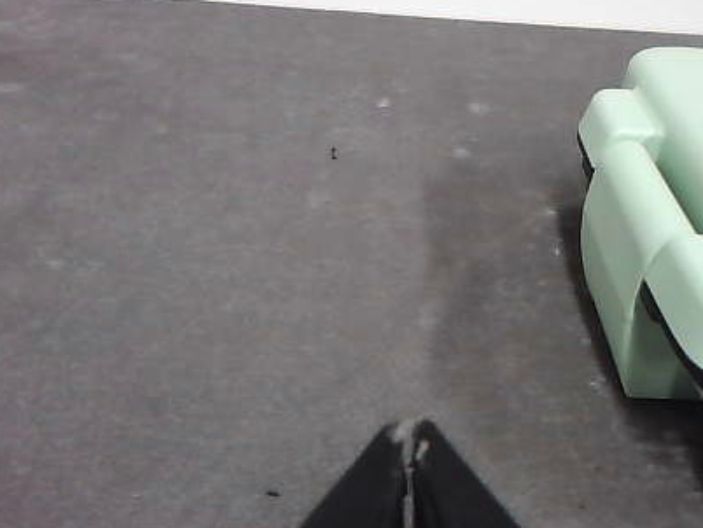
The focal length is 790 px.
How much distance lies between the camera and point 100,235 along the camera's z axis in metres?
0.379

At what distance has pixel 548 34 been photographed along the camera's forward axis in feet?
2.163

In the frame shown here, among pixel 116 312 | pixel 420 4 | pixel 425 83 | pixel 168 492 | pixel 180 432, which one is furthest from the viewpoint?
pixel 420 4

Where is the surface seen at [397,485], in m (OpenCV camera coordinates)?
(0.006, 0.028, 0.101)

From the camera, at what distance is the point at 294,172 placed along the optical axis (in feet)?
1.438

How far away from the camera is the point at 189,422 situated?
0.282 meters

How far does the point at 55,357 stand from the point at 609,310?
0.695 ft

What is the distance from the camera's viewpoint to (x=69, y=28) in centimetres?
61.3

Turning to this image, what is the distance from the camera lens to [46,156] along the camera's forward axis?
1.442ft

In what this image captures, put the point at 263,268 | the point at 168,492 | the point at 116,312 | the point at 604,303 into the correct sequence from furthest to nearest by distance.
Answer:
the point at 263,268, the point at 116,312, the point at 604,303, the point at 168,492

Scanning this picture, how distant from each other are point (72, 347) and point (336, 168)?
0.183m

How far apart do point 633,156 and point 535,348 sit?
0.086 metres

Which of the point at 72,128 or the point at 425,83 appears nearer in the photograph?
the point at 72,128

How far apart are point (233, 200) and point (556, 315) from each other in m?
0.174

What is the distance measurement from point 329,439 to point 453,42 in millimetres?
435

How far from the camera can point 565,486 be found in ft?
0.859

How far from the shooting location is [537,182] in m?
0.440

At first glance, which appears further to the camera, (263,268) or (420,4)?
(420,4)

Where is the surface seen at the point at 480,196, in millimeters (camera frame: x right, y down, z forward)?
(69, -36, 424)

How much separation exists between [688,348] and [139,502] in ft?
0.568

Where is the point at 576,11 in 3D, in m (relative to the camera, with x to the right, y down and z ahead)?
(0.194, -0.219, 0.675)

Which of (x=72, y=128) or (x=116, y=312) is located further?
(x=72, y=128)

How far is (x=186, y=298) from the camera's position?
34.1 cm
